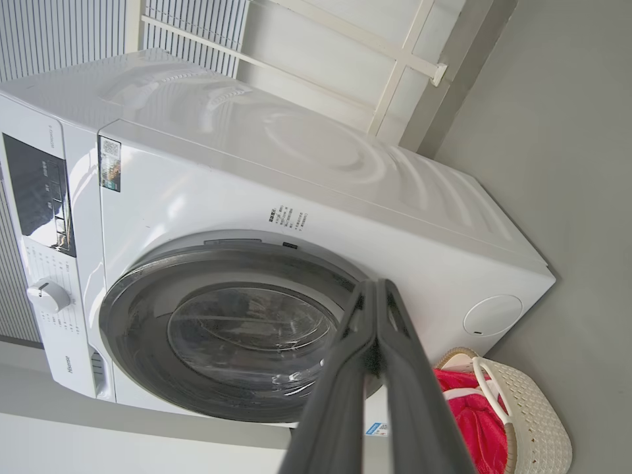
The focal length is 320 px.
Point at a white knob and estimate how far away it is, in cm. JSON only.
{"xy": [49, 297], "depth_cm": 47.8}
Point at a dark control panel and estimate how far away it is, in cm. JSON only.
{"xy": [37, 190], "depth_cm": 40.4}
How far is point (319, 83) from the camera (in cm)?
116.4
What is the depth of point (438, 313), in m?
0.554
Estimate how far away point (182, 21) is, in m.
0.994
